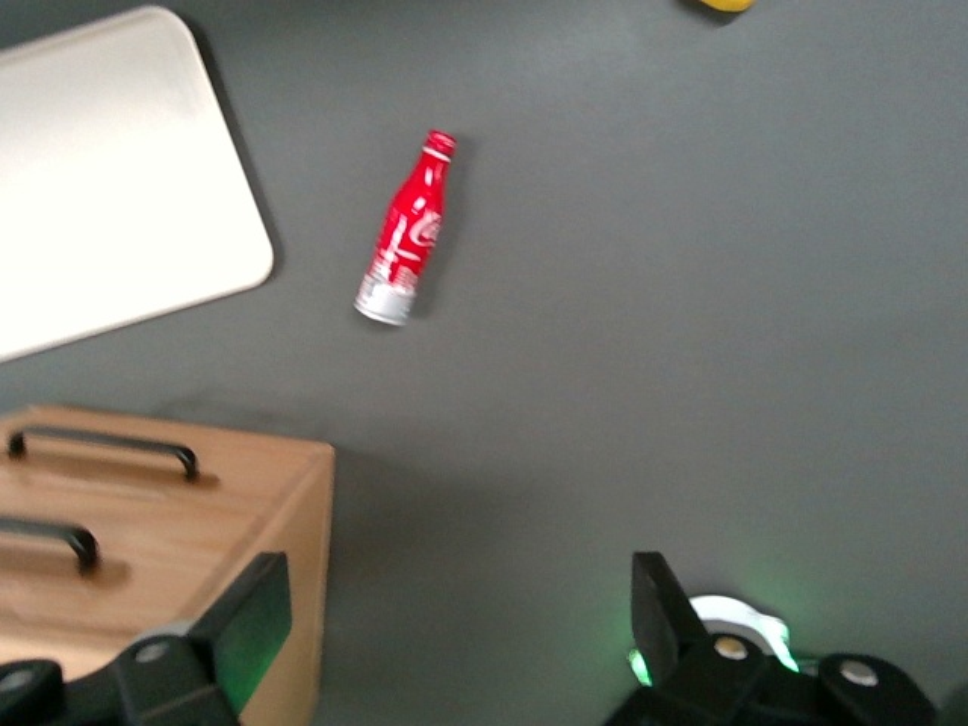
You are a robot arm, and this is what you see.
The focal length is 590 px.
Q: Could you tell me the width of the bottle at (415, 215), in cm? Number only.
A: 5.0
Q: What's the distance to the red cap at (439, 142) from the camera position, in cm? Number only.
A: 54.3
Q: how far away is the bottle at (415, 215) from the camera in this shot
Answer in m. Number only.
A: 0.549
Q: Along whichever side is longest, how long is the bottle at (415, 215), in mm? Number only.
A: 188
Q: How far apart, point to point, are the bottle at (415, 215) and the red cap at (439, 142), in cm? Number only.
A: 7.1
